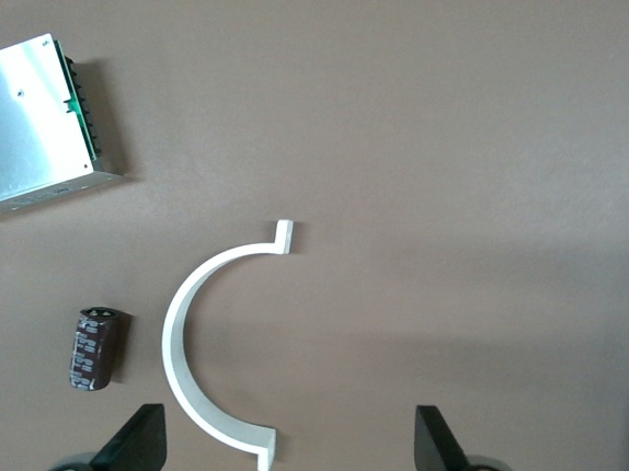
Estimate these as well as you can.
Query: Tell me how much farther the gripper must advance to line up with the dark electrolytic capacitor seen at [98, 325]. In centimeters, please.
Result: Roughly 16.4 cm ahead of the tips.
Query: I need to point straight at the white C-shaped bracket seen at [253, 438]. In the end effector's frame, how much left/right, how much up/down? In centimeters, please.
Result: Go 4.1 cm to the left and 9.0 cm down.
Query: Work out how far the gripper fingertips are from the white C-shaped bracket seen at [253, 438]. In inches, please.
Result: 7.6 in, roughly.
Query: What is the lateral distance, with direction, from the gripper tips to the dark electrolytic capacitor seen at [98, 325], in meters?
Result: Probably 0.160 m to the left.
